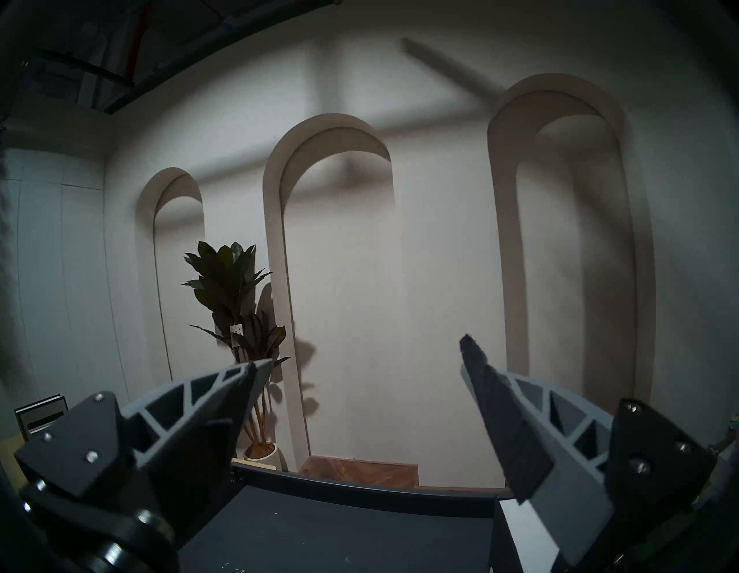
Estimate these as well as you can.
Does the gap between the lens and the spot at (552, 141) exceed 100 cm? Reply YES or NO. YES
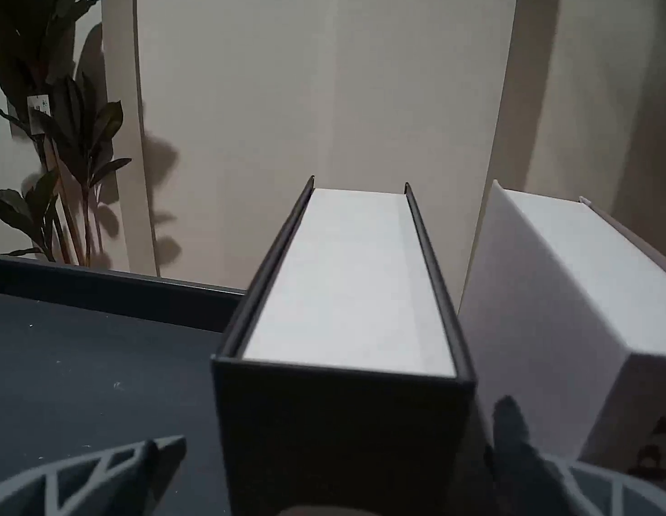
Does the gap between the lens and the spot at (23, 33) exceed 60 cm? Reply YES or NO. YES
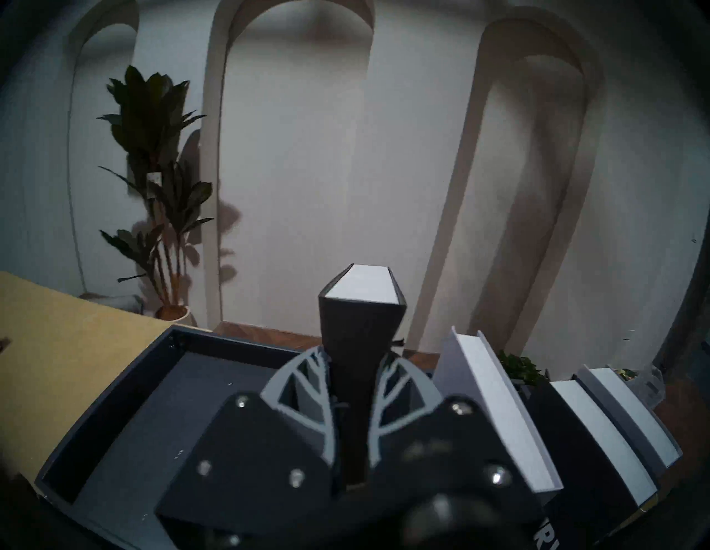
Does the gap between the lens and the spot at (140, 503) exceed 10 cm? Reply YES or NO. YES
